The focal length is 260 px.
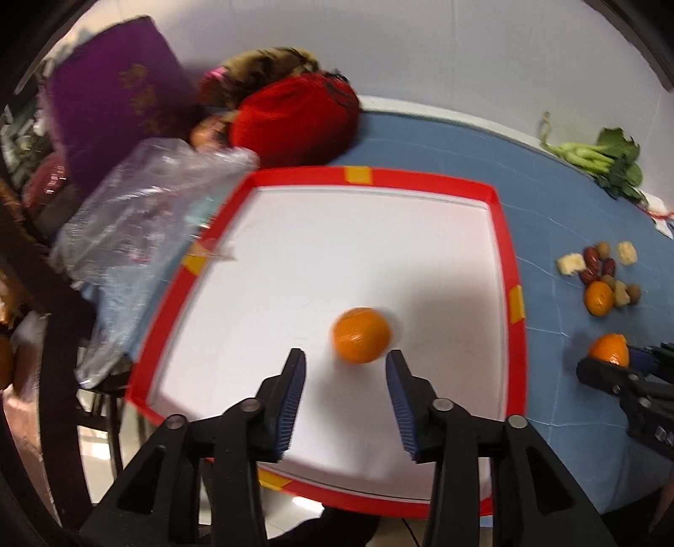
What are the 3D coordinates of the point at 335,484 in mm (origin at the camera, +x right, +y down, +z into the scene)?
(-5, 120, 125)

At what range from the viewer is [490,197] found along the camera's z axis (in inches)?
8.36

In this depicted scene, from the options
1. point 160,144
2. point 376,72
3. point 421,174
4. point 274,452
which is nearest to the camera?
point 274,452

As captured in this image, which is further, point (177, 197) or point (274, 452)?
point (177, 197)

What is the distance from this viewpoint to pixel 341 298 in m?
0.193

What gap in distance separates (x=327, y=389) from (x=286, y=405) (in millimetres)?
81

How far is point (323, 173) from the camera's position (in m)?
0.250

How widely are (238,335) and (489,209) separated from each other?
25.4 cm

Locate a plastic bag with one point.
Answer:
(148, 219)

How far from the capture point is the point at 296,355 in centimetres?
11.0

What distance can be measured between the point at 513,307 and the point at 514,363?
4.0cm

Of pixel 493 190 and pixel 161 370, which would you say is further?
pixel 493 190

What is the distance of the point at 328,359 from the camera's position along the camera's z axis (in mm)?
167

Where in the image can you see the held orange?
[609, 347]

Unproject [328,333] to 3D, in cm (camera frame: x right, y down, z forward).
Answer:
(-1.0, 3.1, 17.8)

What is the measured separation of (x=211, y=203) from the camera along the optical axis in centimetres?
24.7

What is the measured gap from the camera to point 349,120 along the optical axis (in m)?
0.264

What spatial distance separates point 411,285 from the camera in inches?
7.58

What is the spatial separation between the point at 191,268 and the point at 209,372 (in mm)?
95
